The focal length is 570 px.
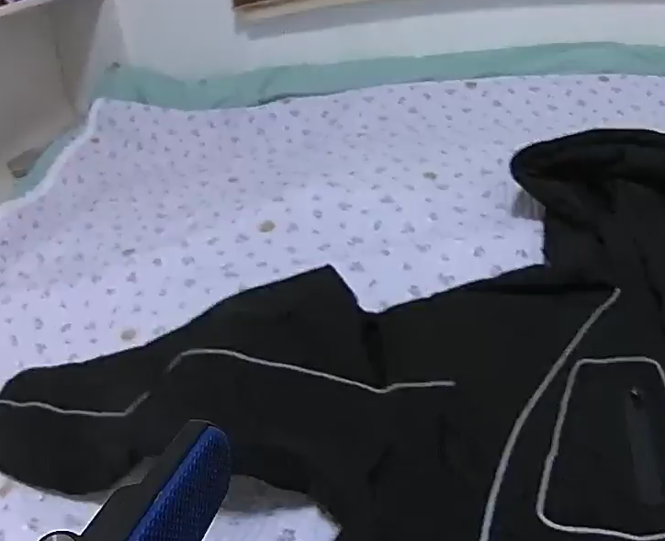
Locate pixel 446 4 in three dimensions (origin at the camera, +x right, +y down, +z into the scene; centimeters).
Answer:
(18.5, -47.3, 91.6)

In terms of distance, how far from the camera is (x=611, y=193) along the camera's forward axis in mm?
527

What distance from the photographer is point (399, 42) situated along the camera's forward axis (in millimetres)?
977

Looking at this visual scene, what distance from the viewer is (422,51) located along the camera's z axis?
3.210 ft

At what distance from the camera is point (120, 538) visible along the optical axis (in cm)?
7.9

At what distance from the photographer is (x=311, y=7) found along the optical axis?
0.961 m

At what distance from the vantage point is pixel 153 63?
1100 millimetres

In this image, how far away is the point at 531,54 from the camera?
932 millimetres

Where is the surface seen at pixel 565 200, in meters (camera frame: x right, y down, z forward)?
(0.227, -0.069, 0.524)

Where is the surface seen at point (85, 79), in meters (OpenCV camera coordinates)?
(-0.576, -0.416, 1.154)

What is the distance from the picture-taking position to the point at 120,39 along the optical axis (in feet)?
3.549

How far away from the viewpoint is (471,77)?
3.179ft
